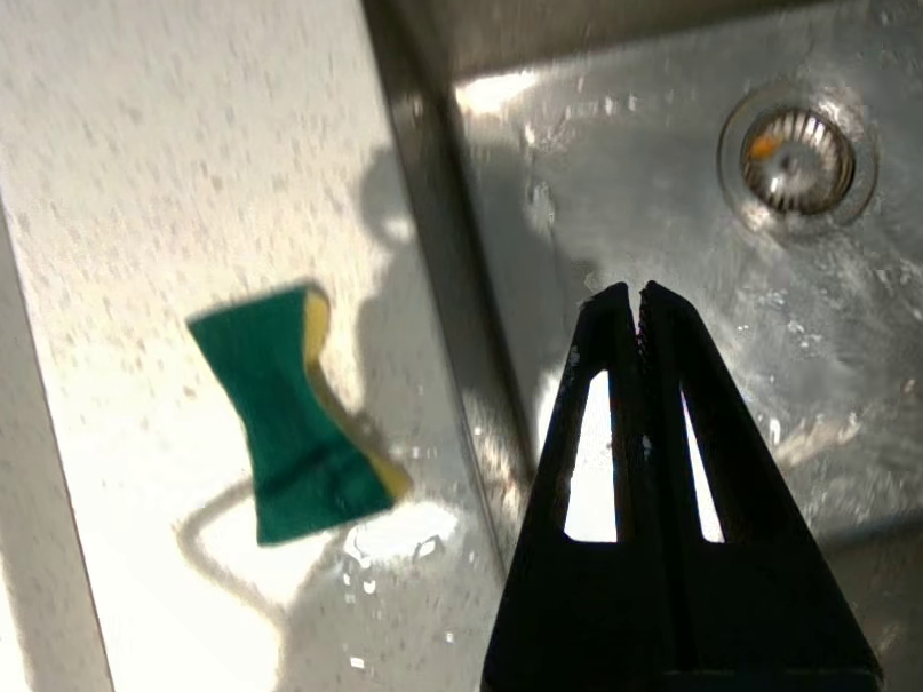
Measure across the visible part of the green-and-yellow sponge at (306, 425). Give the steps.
True span ≈ 9.5 cm
Opposite edges: (263, 294), (339, 526)
Apparent span = √((339 - 263)² + (526 - 294)²) = 244 px
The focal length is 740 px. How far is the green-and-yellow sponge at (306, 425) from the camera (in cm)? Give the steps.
Distance from the camera = focal length × true span / apparent span = 740 × 9.5 / 244 = 28.8 cm
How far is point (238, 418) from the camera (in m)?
0.28
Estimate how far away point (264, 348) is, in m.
0.28
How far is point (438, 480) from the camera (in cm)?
29.0
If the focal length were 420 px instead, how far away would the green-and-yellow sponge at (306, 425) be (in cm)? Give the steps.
Distance from the camera = focal length × true span / apparent span = 420 × 9.5 / 244 = 16.4 cm
